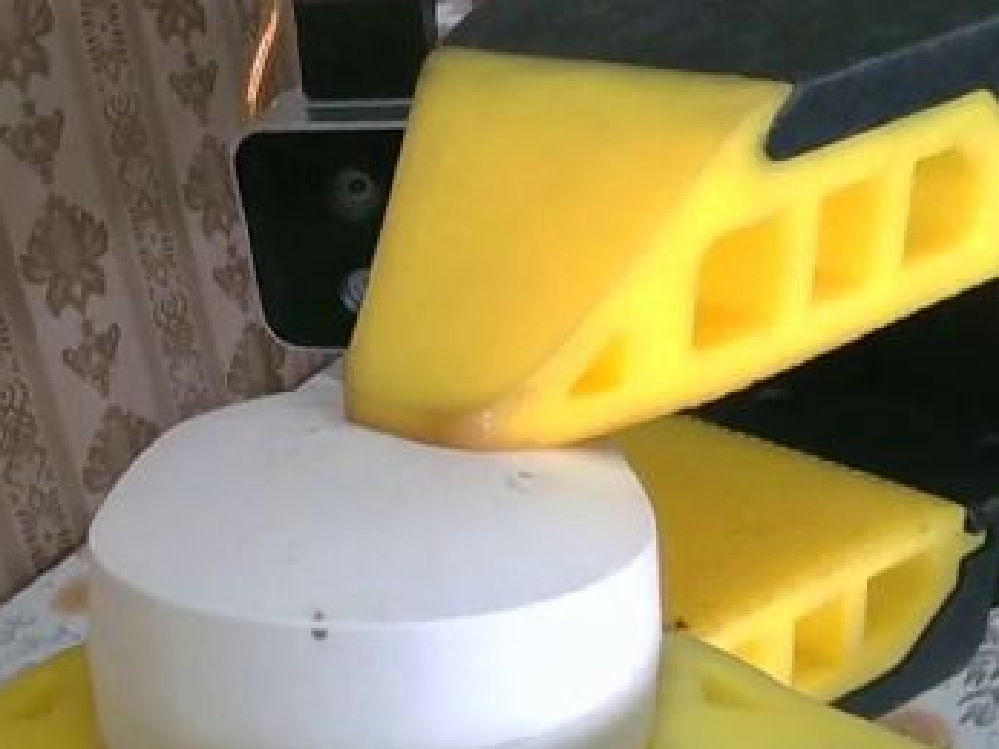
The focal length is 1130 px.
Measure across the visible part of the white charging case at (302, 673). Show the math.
Actual size ≈ 3.7 cm
Endpoints: (89, 667), (656, 684)
Size in the image = √((656 − 89)² + (684 − 667)²) = 567 px
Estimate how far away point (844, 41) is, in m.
0.088
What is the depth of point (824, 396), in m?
0.149
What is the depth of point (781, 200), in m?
0.086
